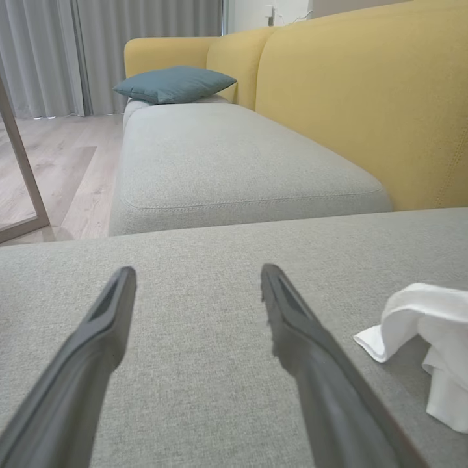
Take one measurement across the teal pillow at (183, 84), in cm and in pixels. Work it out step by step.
Physical size: about 65.9 cm
Edge pixels: (114, 88), (235, 82)
Size in the image = sqrt((235 - 114)^2 + (88 - 82)^2) = 121 px
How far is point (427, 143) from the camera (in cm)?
59.2
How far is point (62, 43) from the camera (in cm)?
306.8
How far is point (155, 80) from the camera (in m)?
1.58
